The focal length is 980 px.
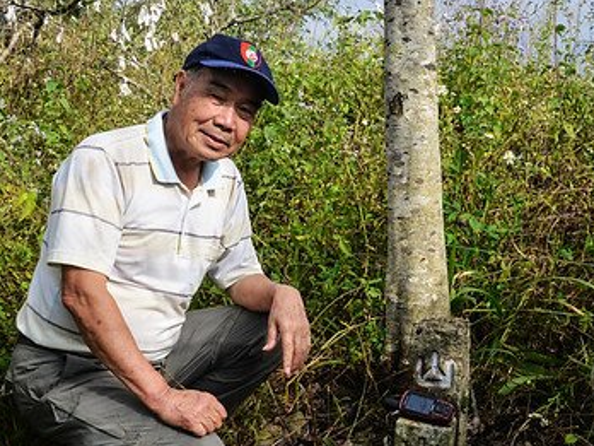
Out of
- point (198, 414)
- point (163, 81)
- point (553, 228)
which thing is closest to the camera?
point (198, 414)

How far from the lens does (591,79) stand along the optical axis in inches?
197

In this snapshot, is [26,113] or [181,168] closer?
[181,168]

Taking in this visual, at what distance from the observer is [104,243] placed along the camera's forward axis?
9.75 ft

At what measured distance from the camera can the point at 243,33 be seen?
6129 millimetres

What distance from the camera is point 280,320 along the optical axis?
3.25 meters

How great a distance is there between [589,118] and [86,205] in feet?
8.11

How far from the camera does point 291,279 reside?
3898 mm

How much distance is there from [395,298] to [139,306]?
0.88m

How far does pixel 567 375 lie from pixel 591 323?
0.69ft

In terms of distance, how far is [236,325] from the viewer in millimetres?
3471

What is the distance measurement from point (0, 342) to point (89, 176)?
970 millimetres

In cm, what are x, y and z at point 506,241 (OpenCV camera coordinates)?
(82, 7, 376)

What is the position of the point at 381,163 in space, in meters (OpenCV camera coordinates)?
(0.36, -0.25, 4.16)

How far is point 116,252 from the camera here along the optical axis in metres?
3.09

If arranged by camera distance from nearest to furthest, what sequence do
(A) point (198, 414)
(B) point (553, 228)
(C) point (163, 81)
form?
1. (A) point (198, 414)
2. (B) point (553, 228)
3. (C) point (163, 81)

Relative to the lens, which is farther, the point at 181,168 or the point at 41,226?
the point at 41,226

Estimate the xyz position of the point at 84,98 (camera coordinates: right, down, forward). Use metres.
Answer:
(-1.27, -0.76, 6.22)

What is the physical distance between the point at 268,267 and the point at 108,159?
3.61 ft

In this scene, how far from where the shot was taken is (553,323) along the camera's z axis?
3527mm

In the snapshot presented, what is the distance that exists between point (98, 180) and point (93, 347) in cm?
49

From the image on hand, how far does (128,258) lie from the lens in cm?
313
